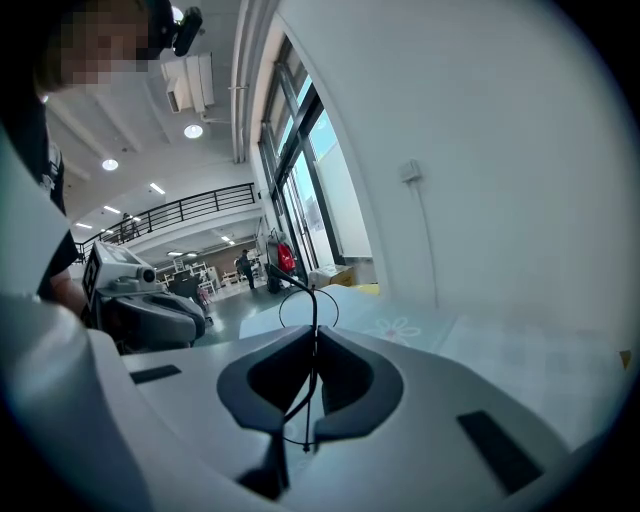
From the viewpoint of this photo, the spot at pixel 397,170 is 63 centimeters away.
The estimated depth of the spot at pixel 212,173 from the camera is 410 centimeters.
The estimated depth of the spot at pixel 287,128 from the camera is 243 centimeters.
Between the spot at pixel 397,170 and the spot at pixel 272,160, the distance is 363 centimeters.
